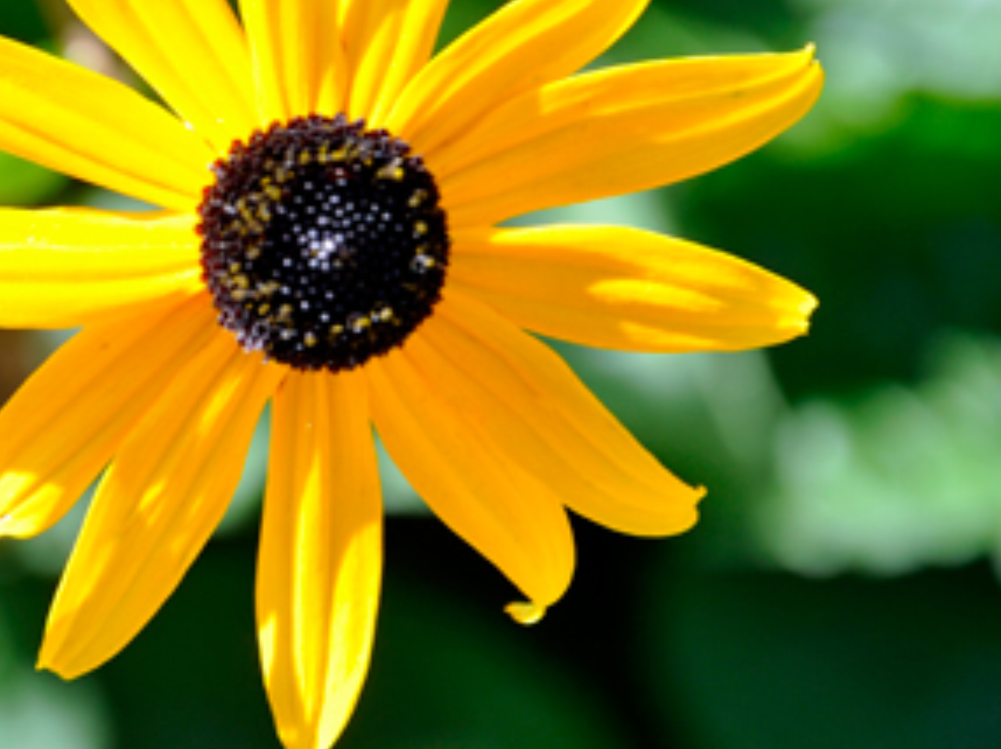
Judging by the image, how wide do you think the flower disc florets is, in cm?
1.6 cm
